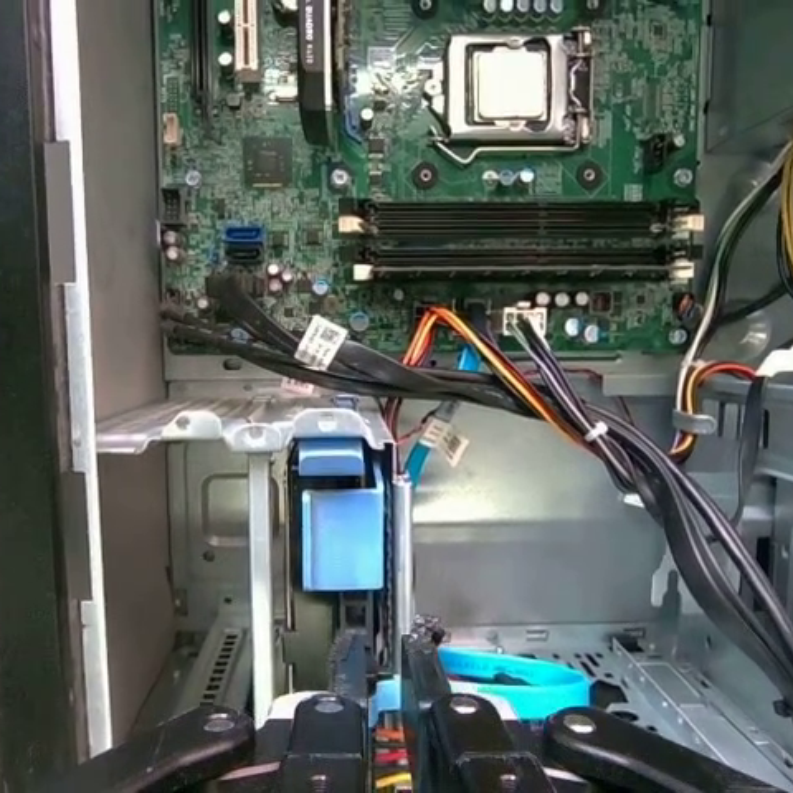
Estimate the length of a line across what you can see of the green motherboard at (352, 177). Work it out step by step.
Actual span ≈ 24.4 cm
Edge pixels: (162, 177), (694, 177)
Apparent span = 694 - 162 = 532 px
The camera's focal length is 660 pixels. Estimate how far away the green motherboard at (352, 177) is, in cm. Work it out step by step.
Depth = focal length · actual span / apparent span = 660 · 24.4 / 532 = 30.3 cm
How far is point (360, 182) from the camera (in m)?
0.297
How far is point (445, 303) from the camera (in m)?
0.298
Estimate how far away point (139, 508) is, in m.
0.272
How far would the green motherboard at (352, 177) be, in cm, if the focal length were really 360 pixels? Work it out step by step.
Depth = focal length · actual span / apparent span = 360 · 24.4 / 532 = 16.5 cm
